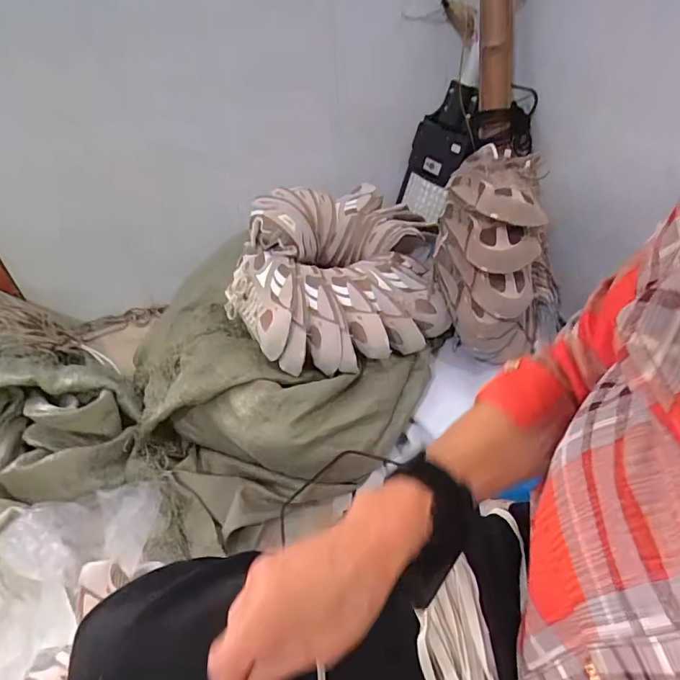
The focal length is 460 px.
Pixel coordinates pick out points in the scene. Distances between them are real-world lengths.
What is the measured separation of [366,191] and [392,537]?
0.912 m

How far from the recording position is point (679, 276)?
0.577 ft

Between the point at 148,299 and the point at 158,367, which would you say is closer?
the point at 158,367

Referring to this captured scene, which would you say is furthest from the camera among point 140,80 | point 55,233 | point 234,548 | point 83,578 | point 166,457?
point 55,233

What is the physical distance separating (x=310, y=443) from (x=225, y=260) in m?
0.731

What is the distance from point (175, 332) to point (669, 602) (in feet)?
3.168

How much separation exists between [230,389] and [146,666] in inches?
20.91

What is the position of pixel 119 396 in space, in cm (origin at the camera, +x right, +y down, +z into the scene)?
(-43.8, 11.3, 92.3)

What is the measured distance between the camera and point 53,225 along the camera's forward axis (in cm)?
107.7

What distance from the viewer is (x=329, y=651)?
0.250 meters

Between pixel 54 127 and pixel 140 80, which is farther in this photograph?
pixel 54 127

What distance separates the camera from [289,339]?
2.524ft

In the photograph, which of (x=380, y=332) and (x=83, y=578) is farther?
(x=380, y=332)

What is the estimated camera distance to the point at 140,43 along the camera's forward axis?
554 mm

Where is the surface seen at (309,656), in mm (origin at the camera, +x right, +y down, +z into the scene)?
(-17, 172, 252)

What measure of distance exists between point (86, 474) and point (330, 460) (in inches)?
17.36

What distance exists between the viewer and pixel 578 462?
207 millimetres

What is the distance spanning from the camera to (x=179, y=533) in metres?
0.792

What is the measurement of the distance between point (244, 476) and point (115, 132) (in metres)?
0.663

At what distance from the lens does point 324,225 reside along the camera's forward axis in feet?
3.076

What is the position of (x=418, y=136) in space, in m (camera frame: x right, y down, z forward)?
(0.220, -0.574, 1.308)

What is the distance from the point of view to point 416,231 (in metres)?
1.015

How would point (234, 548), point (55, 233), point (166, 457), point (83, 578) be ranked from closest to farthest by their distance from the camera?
point (83, 578) < point (234, 548) < point (166, 457) < point (55, 233)
